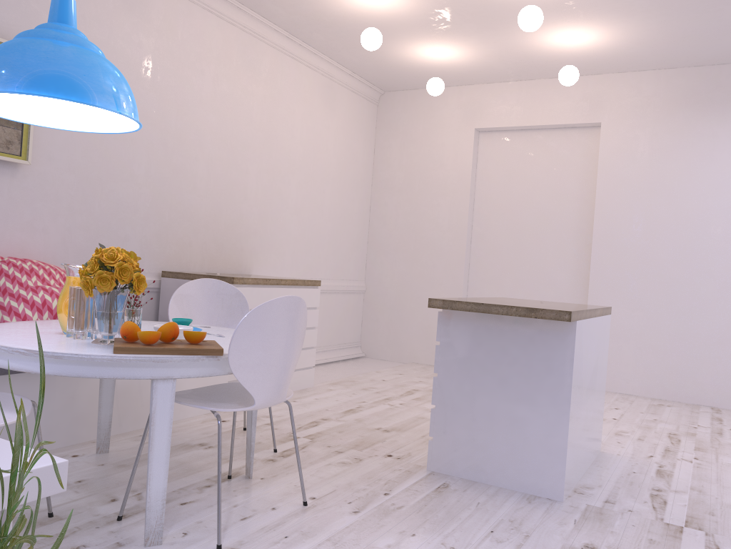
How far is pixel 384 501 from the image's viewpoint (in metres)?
2.63

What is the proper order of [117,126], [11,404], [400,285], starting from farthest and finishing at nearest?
[400,285] > [117,126] > [11,404]

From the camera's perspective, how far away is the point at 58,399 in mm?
3001

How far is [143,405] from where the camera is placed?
3454mm

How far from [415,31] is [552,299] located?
2.83 meters

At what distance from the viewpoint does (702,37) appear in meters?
4.90

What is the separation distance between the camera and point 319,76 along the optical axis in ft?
19.7

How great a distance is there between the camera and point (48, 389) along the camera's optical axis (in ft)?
9.67

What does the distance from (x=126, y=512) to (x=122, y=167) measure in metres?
2.49

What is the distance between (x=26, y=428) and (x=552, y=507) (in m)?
2.76

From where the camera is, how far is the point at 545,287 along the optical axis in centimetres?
623

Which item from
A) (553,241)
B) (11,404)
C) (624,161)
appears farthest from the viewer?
(553,241)

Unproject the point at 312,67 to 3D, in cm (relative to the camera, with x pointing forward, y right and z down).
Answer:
(589, -50, -192)

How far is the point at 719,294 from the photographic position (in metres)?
5.39

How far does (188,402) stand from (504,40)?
13.9 ft

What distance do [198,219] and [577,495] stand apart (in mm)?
3234

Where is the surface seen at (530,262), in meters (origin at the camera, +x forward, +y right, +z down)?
(6.31, 1.65, -0.12)

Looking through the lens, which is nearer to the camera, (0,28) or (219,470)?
(219,470)

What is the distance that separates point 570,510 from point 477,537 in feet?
1.90

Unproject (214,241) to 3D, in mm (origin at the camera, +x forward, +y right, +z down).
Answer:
(4921, -1174, -258)

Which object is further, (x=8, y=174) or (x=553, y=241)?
(x=553, y=241)

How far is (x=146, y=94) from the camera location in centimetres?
425
